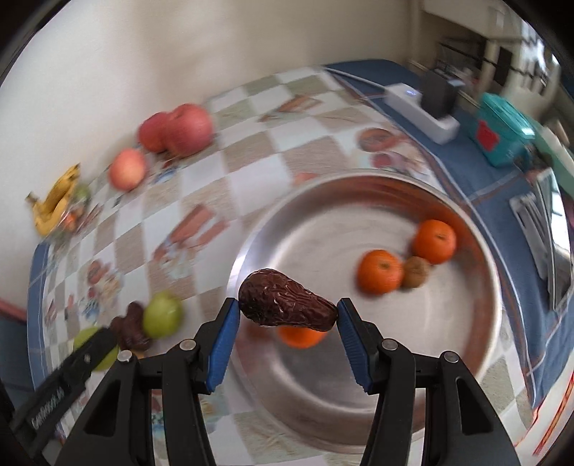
[request] In this picture, how far from the camera is the spot at x=237, y=218? Answer in cm. Roughly is fine.
[reply] About 23 centimetres.
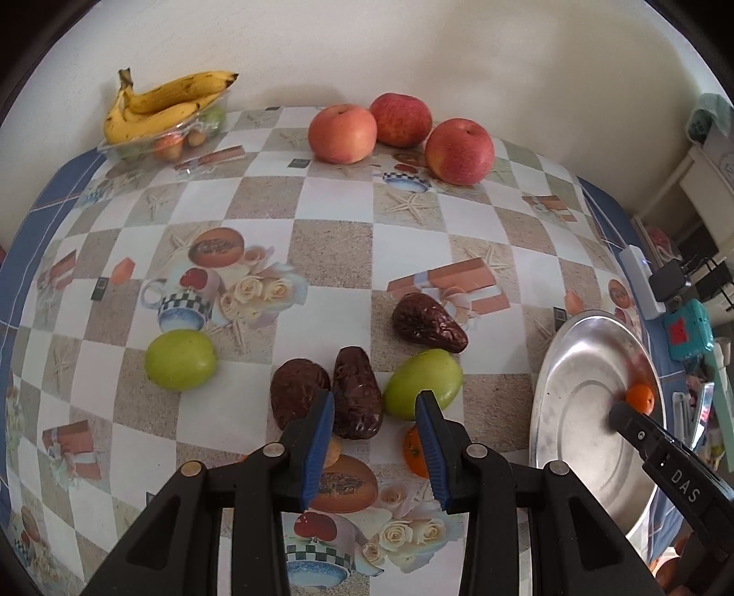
[request] In this picture, how far from the camera is the spot at x=402, y=113? Answer in cm. Roughly is fine.
[reply] About 25 centimetres.
